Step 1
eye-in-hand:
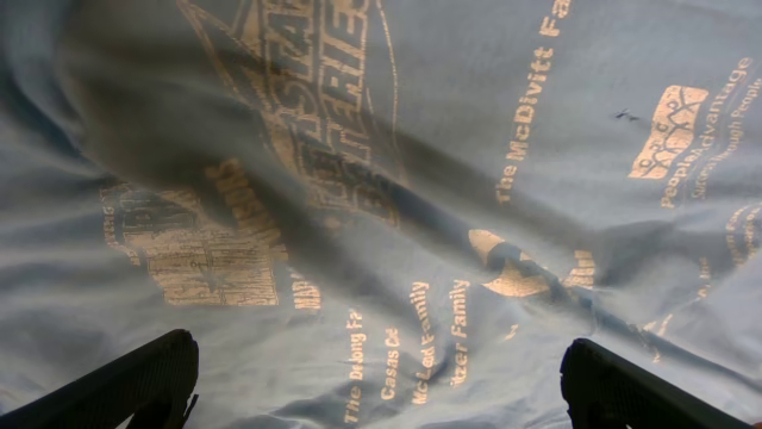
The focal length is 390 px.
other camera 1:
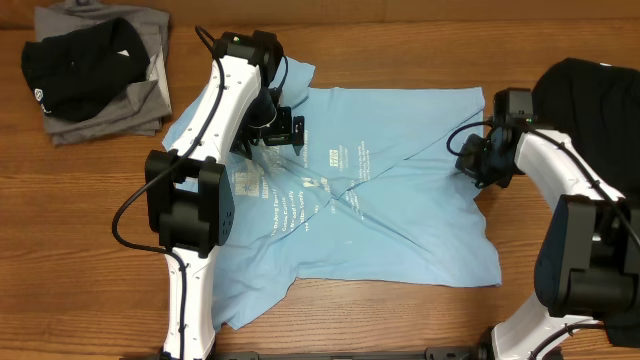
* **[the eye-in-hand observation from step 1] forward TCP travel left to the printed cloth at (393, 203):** 7 cm
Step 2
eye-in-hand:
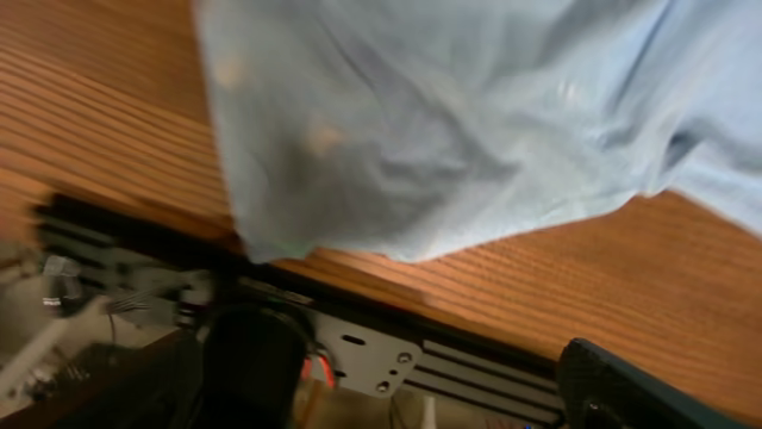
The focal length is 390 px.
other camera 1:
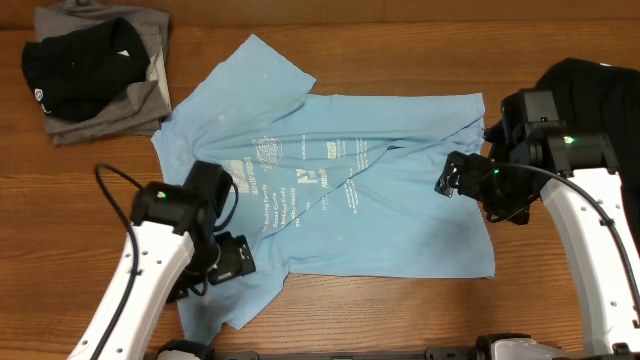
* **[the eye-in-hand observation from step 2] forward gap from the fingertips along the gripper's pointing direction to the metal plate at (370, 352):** 12 cm
